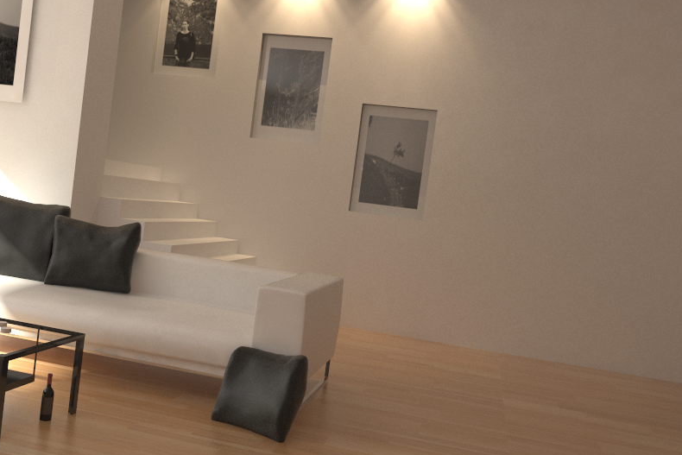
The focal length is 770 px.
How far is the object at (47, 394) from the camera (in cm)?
386.8
